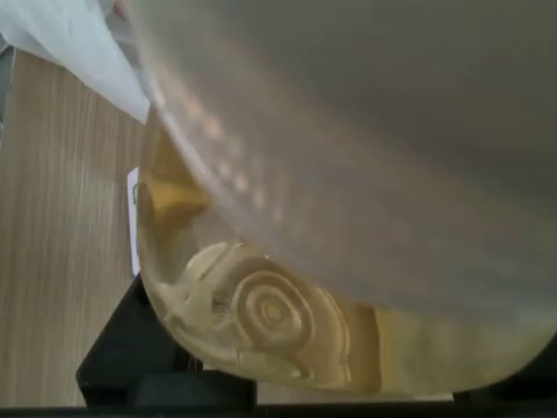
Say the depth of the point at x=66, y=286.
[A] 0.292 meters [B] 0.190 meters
A

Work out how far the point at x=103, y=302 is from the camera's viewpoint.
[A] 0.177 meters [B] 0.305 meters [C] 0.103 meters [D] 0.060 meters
B

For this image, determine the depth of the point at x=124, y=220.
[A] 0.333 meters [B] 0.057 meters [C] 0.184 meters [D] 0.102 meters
A

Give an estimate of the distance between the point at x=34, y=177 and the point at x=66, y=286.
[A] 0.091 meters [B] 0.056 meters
A

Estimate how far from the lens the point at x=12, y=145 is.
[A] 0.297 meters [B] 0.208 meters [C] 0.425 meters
A

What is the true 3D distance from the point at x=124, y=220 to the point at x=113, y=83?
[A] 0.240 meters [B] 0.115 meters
B

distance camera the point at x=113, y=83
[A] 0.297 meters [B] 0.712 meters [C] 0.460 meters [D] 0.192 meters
A

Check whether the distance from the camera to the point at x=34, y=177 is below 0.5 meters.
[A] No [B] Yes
B

